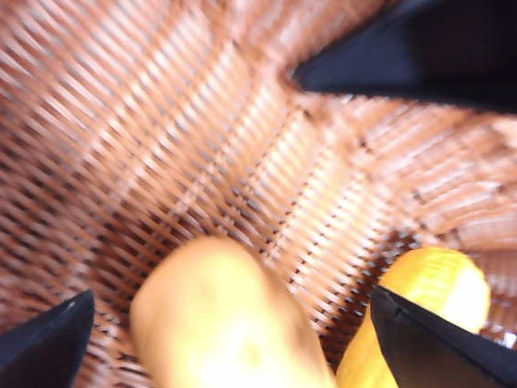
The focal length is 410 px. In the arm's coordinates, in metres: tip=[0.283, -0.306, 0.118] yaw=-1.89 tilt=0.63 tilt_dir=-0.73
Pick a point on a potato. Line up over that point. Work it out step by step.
Potato: at (227, 344)
Where the gripper would land: (226, 302)
Error right in the picture ~ 0.000 m
Error up in the picture ~ -0.014 m
Picture right, in the arm's axes = (cos(yaw), sin(yaw)) = (cos(-1.89), sin(-1.89)) = (-0.314, -0.949)
Picture up, in the arm's axes = (-sin(yaw), cos(yaw)) = (0.949, -0.314)
Move = error right * picture right + error up * picture up = 0.000 * (-0.314, -0.949) + (-0.014) * (0.949, -0.314) = (-0.013, 0.004) m
New position = tip + move = (0.283, -0.306) + (-0.013, 0.004) = (0.270, -0.302) m
Distance to move = sqrt((-0.013)**2 + 0.004**2) = 0.014 m
Lined up before moving (within 0.02 m)? 0.014 < 0.02, so yes
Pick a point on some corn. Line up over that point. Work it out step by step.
Corn: at (426, 290)
Where the gripper would land: (226, 302)
Error right in the picture ~ 0.097 m
Error up in the picture ~ 0.005 m
Picture right, in the arm's axes = (cos(yaw), sin(yaw)) = (cos(-1.89), sin(-1.89)) = (-0.314, -0.949)
Picture up, in the arm's axes = (-sin(yaw), cos(yaw)) = (0.949, -0.314)
Move = error right * picture right + error up * picture up = 0.097 * (-0.314, -0.949) + 0.005 * (0.949, -0.314) = (-0.026, -0.094) m
New position = tip + move = (0.283, -0.306) + (-0.026, -0.094) = (0.257, -0.400) m
Distance to move = sqrt((-0.026)**2 + (-0.094)**2) = 0.098 m
Lined up before moving (within 0.02 m)? 0.098 >= 0.02, so no
